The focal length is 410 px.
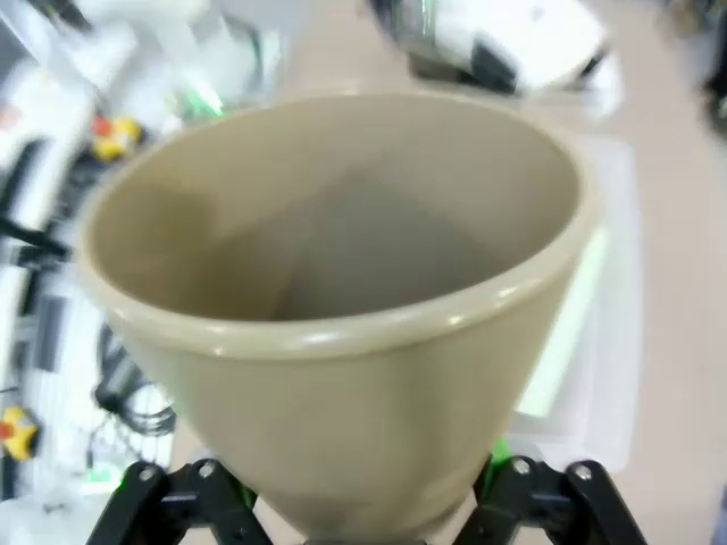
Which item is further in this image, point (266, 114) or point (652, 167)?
point (652, 167)

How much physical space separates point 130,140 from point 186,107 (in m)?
0.133

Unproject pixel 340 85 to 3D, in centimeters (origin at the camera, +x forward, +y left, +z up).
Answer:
(48.3, 3.3, 25.7)

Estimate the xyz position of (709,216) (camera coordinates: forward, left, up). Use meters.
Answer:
(0.354, -0.398, 0.082)

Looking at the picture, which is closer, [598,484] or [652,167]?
[598,484]

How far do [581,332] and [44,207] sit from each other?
0.937 meters

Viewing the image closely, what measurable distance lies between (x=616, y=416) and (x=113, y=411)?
0.690 m

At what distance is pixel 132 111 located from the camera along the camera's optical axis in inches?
28.26

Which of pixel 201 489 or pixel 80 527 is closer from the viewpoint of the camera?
pixel 201 489

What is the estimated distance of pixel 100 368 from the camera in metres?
0.584

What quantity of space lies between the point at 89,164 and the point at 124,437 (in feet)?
1.690

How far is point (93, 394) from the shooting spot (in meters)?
0.522

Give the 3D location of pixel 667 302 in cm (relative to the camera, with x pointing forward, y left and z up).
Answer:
(34.3, -30.8, -1.6)

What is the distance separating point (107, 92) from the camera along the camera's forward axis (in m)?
0.736

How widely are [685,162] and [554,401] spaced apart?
336 mm

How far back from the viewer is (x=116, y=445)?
549mm

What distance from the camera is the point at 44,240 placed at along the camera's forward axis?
1.546 feet

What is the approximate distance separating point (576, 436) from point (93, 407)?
71.0cm

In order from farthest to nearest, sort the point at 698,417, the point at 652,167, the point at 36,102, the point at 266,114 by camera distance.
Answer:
the point at 36,102, the point at 652,167, the point at 698,417, the point at 266,114

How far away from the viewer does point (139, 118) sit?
700 mm

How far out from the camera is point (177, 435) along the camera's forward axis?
39.3 centimetres

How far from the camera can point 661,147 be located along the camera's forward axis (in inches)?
15.29

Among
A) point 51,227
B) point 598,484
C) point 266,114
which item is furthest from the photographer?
point 51,227
